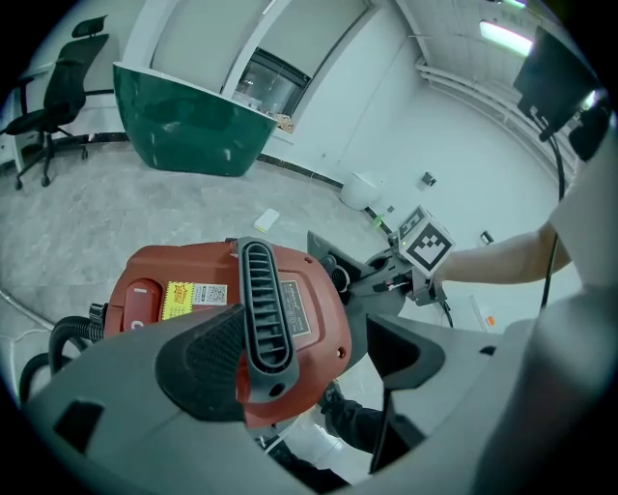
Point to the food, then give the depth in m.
Not in view.
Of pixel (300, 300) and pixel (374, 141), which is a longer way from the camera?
Pixel (374, 141).
